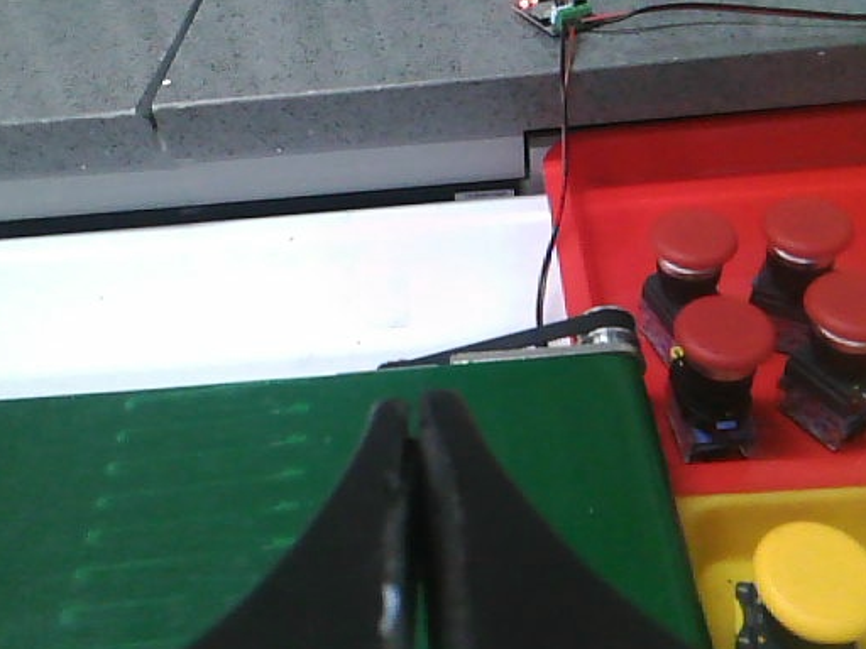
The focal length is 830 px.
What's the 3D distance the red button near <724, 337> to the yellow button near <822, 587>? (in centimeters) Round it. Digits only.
10
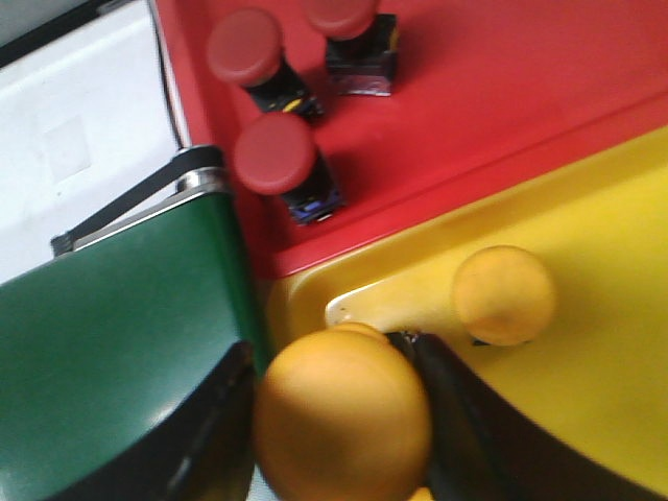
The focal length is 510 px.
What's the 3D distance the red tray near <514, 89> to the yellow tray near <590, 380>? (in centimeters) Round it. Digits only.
16
